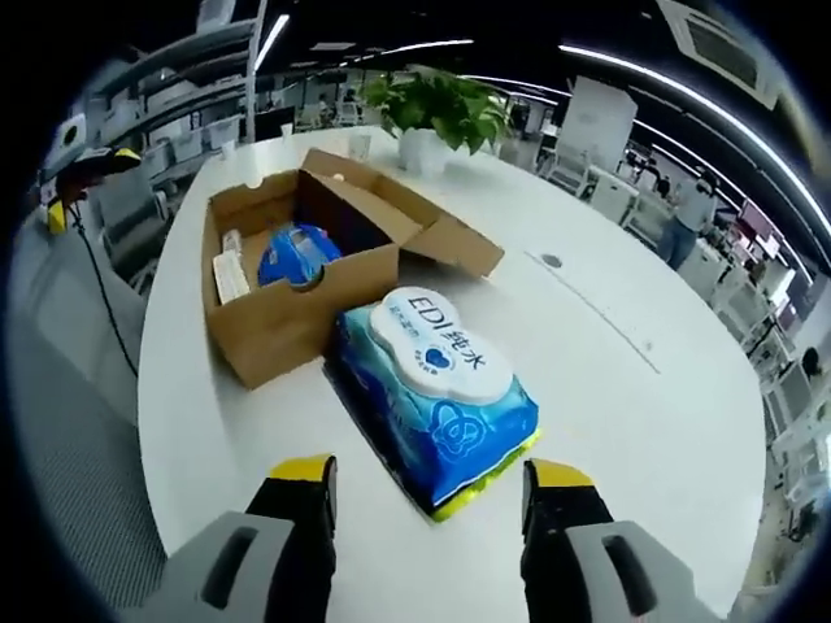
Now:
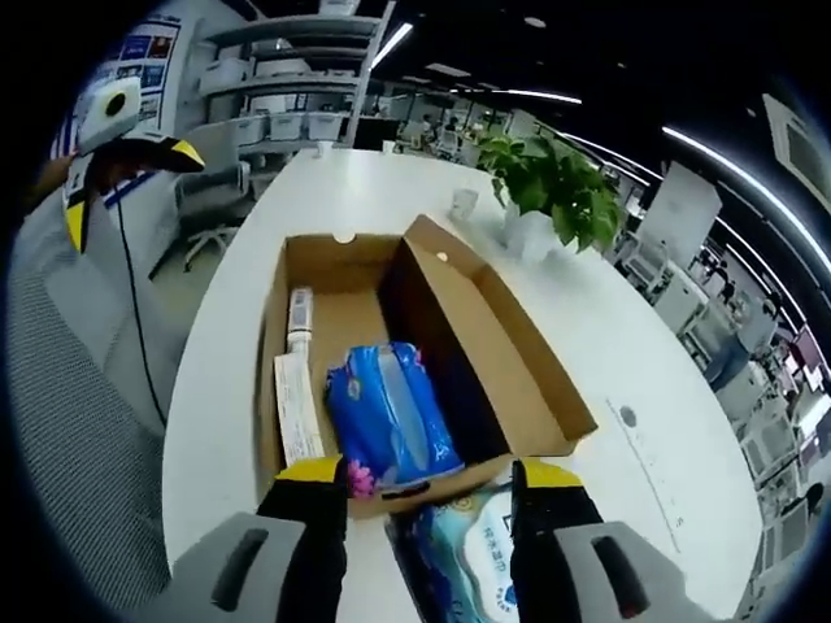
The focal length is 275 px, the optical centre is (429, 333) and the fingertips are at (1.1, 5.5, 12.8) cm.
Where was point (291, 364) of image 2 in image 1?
[224, 257]
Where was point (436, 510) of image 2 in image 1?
[348, 311]
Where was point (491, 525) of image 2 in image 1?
[397, 304]
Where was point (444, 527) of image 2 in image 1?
[354, 317]
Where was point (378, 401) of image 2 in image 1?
[290, 253]
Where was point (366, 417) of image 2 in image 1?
[283, 267]
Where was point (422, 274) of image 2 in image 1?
[323, 185]
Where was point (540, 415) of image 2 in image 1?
[436, 243]
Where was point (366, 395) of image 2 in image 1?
[282, 255]
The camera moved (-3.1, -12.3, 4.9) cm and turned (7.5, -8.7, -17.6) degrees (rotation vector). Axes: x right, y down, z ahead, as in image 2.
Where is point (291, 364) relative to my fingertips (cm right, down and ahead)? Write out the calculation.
Same point in image 1: (224, 257)
Lens distortion: too large to triangulate
Depth ≈ 19.6 cm
Right of the camera ≈ -10.9 cm
Down from the camera ≈ 2.4 cm
Offset = (right, down, depth) - fingertips = (-10.9, 2.4, 19.6) - (1.1, 5.5, 12.8) = (-12.0, -3.1, 6.8) cm
Between the fingers? no
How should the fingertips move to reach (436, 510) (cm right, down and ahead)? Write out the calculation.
Same point in image 1: (348, 311)
Lens distortion: too large to triangulate
Depth ≈ 15.9 cm
Right of the camera ≈ 0.5 cm
Down from the camera ≈ 12.1 cm
Offset = (right, down, depth) - fingertips = (0.5, 12.1, 15.9) - (1.1, 5.5, 12.8) = (-0.6, 6.6, 3.1) cm
Between the fingers? no
